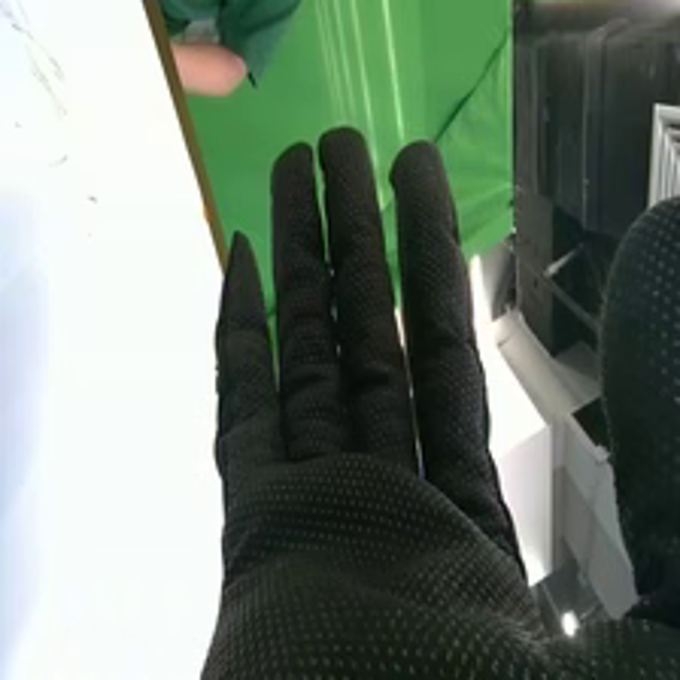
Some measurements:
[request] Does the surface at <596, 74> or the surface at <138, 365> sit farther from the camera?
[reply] the surface at <596, 74>
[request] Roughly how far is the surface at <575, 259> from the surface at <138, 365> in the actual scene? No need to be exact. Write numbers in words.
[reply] one hundred five inches
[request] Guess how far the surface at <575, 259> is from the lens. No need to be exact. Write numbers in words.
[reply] ninety inches
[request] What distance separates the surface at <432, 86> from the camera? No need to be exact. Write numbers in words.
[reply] fifty inches
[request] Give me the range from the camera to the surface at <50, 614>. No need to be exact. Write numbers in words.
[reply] six inches
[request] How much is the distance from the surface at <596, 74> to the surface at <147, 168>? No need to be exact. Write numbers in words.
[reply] eighty-eight inches
